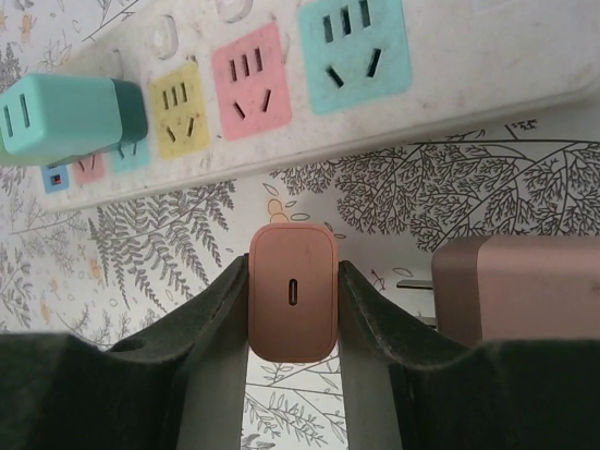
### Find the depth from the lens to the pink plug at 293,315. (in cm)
13.1 cm.

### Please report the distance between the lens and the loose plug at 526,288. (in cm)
10.9 cm.

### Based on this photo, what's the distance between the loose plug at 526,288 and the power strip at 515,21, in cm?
6.4 cm.

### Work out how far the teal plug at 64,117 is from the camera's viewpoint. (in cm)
16.1 cm.

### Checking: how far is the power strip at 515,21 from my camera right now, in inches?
3.8 in.

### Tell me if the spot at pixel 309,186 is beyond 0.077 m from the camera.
Yes.

